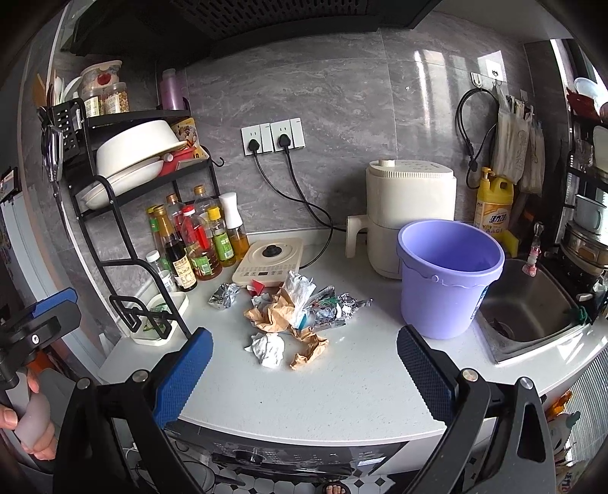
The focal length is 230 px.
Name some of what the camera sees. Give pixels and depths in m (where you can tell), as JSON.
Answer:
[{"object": "white desk", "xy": [342, 388], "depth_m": 0.321}, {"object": "cream hob", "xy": [268, 262], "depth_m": 0.633}, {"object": "black rack", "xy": [122, 230], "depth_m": 0.313}, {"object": "white tray", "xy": [179, 303]}, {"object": "cream air fryer", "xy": [409, 217], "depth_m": 0.434}, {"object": "steel sink", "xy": [528, 304]}]

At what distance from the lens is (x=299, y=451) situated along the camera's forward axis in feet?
0.982

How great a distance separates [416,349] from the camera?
0.287 feet

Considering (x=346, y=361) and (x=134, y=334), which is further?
(x=134, y=334)

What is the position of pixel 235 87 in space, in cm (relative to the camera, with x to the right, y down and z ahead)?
(-19.8, -49.5, 51.6)

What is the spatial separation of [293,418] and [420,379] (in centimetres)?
28.1

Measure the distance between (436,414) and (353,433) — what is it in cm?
26.3

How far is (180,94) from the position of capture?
18.87 inches

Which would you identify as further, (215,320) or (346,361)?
(215,320)

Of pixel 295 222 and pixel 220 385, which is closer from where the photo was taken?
pixel 220 385

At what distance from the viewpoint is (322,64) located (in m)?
0.466

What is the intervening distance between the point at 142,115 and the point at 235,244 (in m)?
0.466

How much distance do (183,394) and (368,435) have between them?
0.287m

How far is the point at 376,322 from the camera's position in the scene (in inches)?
16.88

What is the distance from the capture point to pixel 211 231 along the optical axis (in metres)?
0.644

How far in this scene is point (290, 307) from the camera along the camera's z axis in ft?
1.343

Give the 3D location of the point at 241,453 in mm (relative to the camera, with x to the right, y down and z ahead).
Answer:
(-123, 380, 330)

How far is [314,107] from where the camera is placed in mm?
537
